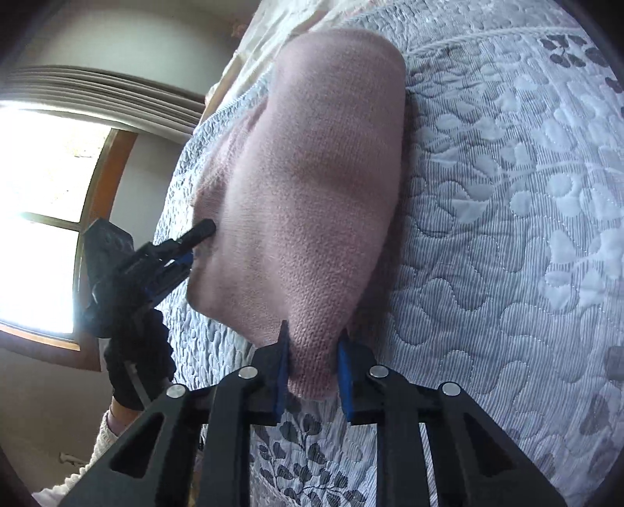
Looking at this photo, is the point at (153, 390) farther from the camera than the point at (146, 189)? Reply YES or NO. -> NO
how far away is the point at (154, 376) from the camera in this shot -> 7.5 in
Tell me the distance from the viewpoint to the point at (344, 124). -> 4.8 in
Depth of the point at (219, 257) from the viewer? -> 8.2 in
